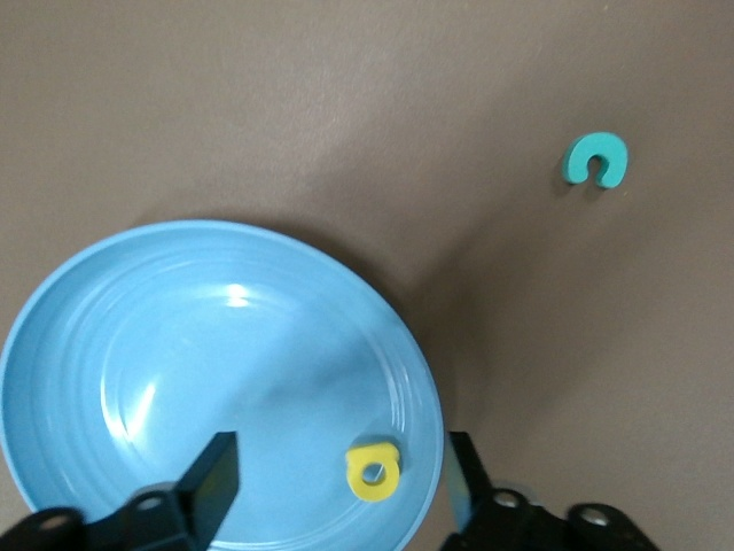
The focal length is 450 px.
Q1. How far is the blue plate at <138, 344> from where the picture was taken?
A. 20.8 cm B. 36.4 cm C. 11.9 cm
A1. A. 20.8 cm

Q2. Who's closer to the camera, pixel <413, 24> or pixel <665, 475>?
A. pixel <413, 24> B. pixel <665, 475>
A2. A. pixel <413, 24>

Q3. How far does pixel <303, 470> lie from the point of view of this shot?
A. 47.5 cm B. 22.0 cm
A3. B. 22.0 cm

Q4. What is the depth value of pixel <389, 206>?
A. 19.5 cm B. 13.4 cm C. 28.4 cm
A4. A. 19.5 cm

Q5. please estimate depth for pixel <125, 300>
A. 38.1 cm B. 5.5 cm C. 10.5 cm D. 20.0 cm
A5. D. 20.0 cm

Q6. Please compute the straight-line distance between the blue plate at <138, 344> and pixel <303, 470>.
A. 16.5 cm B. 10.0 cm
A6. B. 10.0 cm

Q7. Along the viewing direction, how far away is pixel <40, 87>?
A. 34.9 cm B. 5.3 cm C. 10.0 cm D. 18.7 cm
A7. D. 18.7 cm

